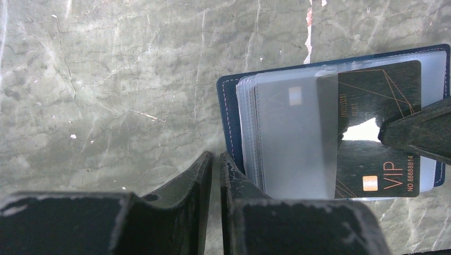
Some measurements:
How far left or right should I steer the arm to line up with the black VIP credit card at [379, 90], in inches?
right: 3.8 in
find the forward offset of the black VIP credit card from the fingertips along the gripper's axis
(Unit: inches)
0.8 in
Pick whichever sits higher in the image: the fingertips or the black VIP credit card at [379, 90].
the black VIP credit card at [379, 90]
